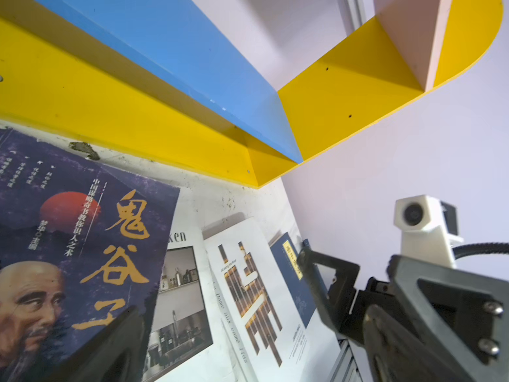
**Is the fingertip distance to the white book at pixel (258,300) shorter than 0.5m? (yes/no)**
yes

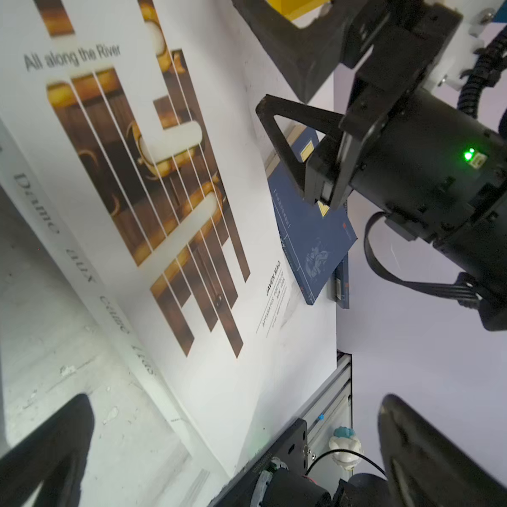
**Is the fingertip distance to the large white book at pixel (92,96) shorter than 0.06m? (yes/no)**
no

